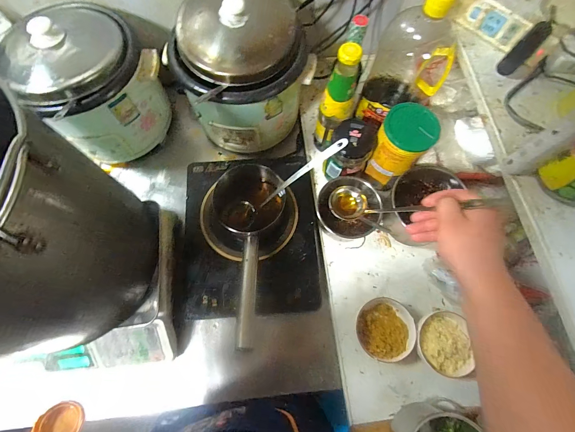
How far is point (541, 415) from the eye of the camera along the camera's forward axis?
10.52 inches

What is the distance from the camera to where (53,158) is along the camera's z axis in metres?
0.38

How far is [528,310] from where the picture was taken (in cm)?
29.4

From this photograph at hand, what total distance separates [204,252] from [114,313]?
0.19 meters

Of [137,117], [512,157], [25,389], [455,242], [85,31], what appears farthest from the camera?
[25,389]

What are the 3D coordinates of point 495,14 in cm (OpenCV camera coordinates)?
(33.4, -32.3, 45.2)

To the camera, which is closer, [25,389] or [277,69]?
[277,69]

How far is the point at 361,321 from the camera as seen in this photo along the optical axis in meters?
0.55

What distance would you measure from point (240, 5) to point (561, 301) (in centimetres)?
66.4

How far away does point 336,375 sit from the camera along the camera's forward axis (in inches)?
22.35

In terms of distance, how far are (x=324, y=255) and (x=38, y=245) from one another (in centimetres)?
47.8

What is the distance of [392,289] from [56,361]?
2.218ft

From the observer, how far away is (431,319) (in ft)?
1.81

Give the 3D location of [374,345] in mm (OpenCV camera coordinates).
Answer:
(162, 241, 526)

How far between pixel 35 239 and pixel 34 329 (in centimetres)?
20.1

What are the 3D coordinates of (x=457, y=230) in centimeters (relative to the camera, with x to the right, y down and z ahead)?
(19.7, 1.7, 32.7)

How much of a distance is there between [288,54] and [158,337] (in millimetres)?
587

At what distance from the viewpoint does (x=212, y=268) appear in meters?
0.58

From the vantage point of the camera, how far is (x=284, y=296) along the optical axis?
58.0cm

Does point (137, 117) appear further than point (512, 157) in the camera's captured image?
Yes

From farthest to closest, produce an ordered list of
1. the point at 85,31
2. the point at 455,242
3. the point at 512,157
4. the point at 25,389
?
the point at 25,389, the point at 85,31, the point at 512,157, the point at 455,242

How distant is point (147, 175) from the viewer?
2.339ft

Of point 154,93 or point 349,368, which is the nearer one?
point 349,368
